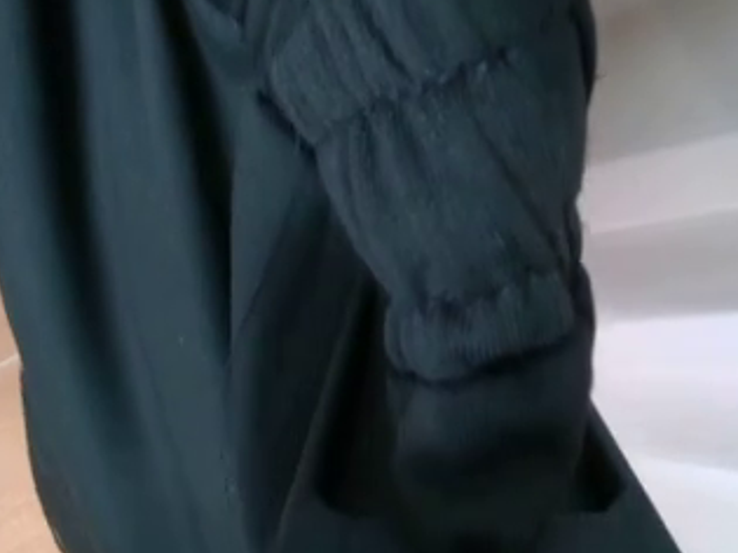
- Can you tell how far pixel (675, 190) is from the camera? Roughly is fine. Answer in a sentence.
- That's 0.70 metres.
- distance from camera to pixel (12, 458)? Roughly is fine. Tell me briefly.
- Depth: 1.01 metres.
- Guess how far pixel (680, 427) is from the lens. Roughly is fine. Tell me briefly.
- Around 0.86 metres.
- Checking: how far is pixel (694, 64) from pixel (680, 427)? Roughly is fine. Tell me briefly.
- About 0.43 metres, straight-line.
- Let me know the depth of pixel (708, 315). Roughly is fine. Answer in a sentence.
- Its depth is about 0.73 metres.
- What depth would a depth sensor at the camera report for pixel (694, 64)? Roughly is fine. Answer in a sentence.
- It's about 0.62 metres away.
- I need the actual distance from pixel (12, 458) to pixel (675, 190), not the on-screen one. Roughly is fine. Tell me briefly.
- Approximately 0.89 metres.
